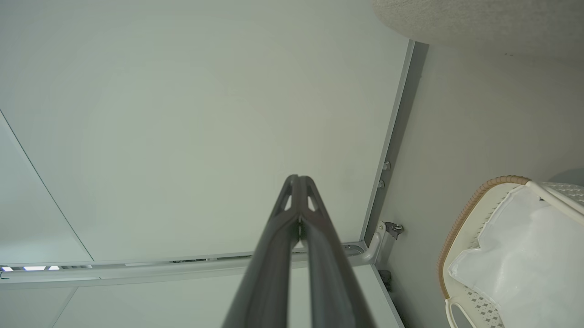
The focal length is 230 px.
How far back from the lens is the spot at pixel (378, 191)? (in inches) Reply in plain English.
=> I'd estimate 38 inches.
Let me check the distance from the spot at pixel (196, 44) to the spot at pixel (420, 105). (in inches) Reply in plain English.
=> Close to 26 inches.
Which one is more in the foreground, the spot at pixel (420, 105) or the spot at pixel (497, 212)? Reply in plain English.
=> The spot at pixel (497, 212) is in front.
